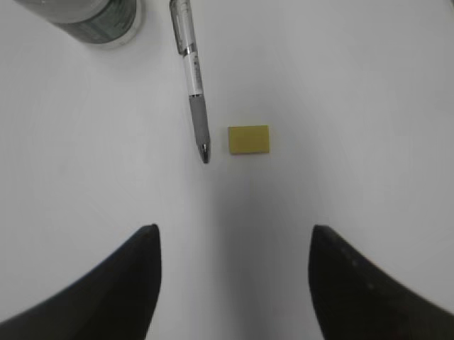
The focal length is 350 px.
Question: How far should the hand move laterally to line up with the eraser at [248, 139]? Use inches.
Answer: right by 0.5 inches

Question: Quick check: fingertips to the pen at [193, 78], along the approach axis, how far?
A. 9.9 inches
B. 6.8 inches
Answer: B

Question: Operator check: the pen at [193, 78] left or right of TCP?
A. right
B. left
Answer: B

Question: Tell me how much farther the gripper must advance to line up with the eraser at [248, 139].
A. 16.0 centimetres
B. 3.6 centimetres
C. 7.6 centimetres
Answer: A

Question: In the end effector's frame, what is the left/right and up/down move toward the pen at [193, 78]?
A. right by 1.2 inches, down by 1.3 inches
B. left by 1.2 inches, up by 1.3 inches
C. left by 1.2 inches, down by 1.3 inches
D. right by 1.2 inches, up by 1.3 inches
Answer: B

